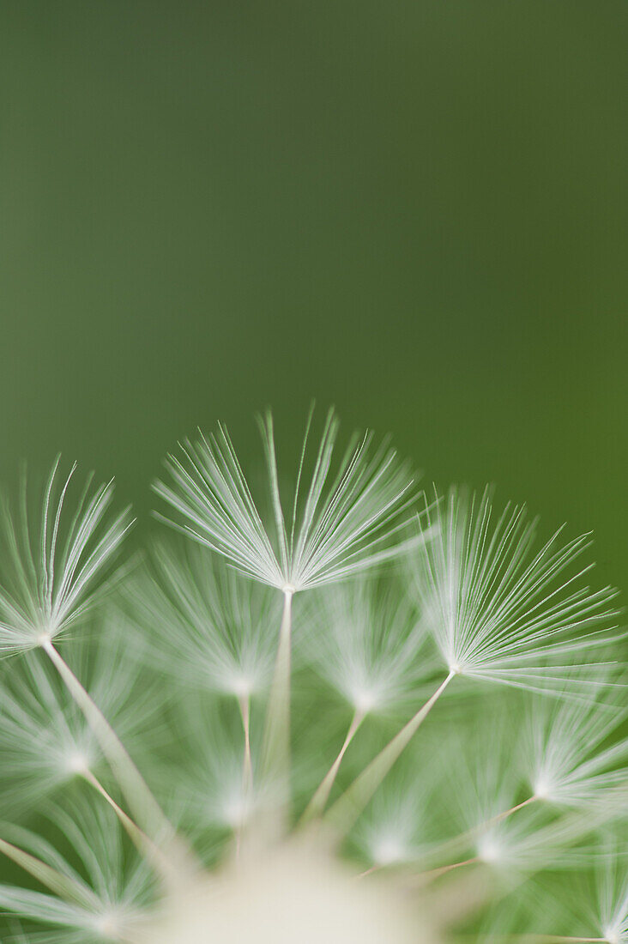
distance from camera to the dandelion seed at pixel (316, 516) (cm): 5.8
